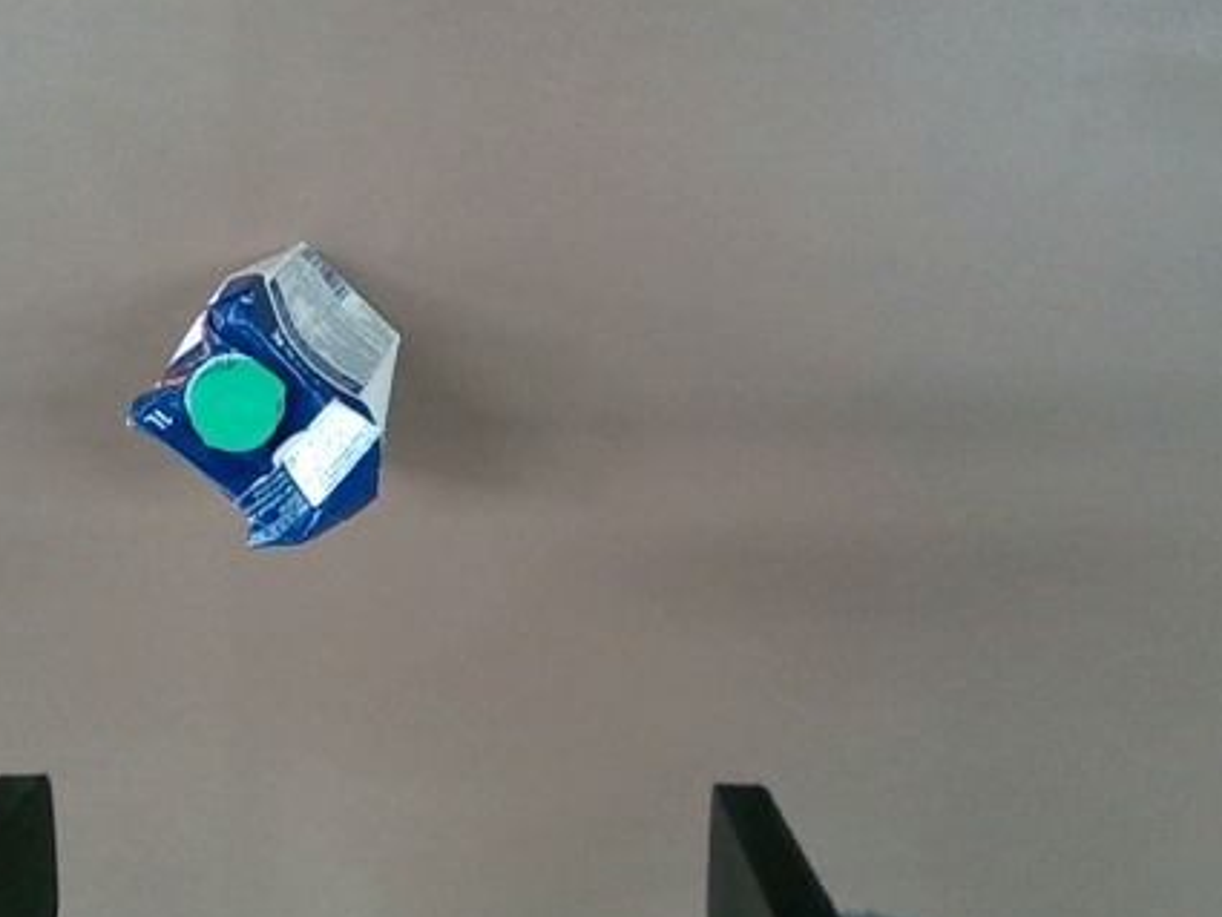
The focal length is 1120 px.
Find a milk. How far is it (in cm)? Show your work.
Pixel: (265, 412)
Edge pixels: (199, 314), (378, 493)
Apparent span = sqrt((378 - 199)**2 + (493 - 314)**2) = 253 px
Real span ~ 9.1 cm
Depth = focal length * real span / apparent span = 1120 * 9.1 / 253 = 40.3 cm
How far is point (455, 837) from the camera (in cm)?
64.4
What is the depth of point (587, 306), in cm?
57.1
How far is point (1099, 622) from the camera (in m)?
0.619
